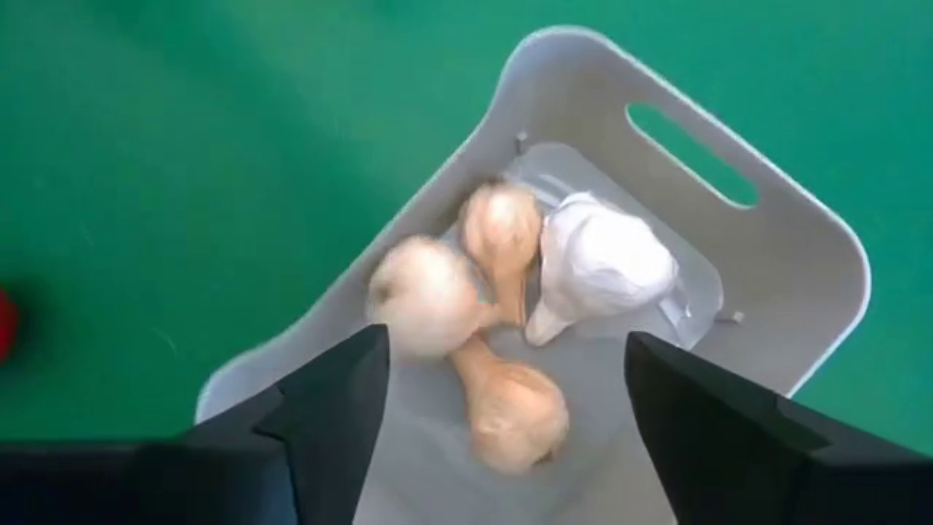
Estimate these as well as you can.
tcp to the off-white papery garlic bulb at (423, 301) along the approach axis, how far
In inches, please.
2.3 inches
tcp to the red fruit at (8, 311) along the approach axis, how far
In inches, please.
4.9 inches
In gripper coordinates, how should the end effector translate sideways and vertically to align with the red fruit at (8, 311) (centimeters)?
Left 25.1 centimeters / down 5.2 centimeters
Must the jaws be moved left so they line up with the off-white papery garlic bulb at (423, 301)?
Yes
